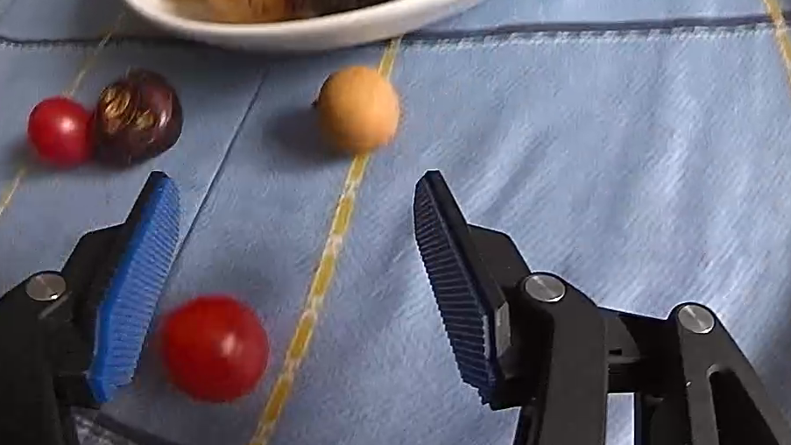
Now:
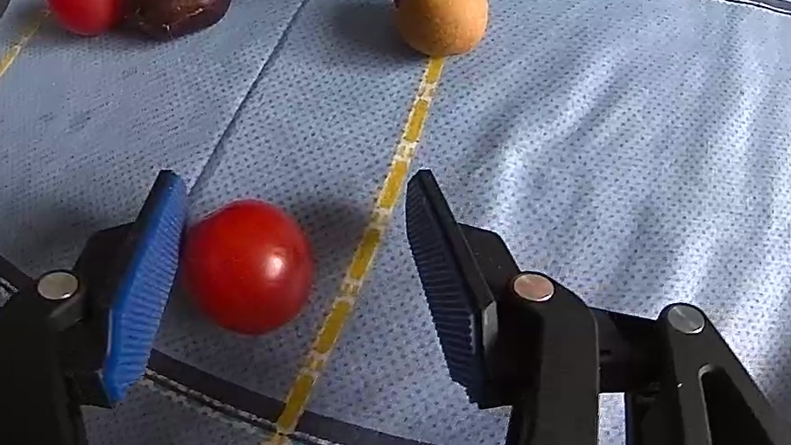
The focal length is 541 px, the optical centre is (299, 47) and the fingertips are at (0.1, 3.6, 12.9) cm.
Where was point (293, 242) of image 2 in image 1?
[245, 325]
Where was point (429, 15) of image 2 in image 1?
[337, 123]
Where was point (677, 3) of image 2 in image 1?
[600, 53]
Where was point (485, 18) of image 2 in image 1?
[397, 112]
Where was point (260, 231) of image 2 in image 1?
[216, 316]
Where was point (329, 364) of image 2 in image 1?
[275, 432]
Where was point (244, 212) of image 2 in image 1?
[202, 303]
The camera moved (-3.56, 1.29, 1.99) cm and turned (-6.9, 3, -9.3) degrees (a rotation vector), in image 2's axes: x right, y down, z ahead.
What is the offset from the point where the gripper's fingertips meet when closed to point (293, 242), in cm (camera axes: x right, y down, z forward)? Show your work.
Match in image 1: (245, 325)
Lens distortion: too large to triangulate
Depth: about 11.1 cm
Right of the camera: about -0.1 cm
Down from the camera: about 4.2 cm
Offset = (right, down, depth) - fingertips = (-0.1, 4.2, 11.1) - (0.1, 3.6, 12.9) = (-0.2, 0.6, -1.8) cm
If I closed now, would that point be between the fingertips? yes
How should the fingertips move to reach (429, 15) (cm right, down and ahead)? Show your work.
Match in image 1: (337, 123)
Lens distortion: small
With the camera's turn undone = (337, 123) rotated by (6.9, -3, 9.3) degrees = (301, 60)
Disparity in x = 301 - 429 = -128 px
Pixels from centre = 301 - 299 = 2 px
Depth = (focal length * move right - pixels from centre * move ahead) / disparity = (541 * (-3.56) - 2 * 1.99) / (-128) = (-1925.96 - 3.98) / (-128) = -1929.94 / (-128) = 15.1 cm
Right of the camera = (x - centre x) * depth / focal length = (429 - 299) * 15.1 / 541 = 3.6 cm
Down from the camera = (y - centre y) * depth / focal length = (15 - 47) * 15.1 / 541 = -0.9 cm
Offset = (right, down, depth) - fingertips = (3.6, -0.9, 15.1) - (0.1, 3.6, 12.9) = (3.5, -4.5, 2.2) cm
If I closed now, would that point be between the fingertips? no
